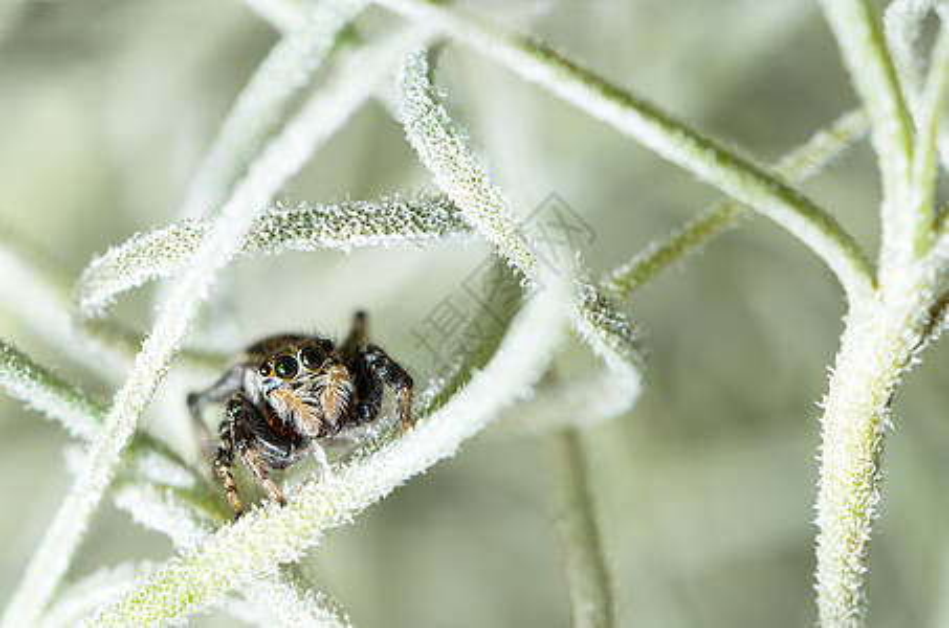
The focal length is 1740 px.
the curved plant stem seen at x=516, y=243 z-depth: 44 millimeters
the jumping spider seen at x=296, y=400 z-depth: 51 millimeters
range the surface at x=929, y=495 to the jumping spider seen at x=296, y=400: 27 millimeters
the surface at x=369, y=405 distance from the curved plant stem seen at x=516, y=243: 10 millimeters
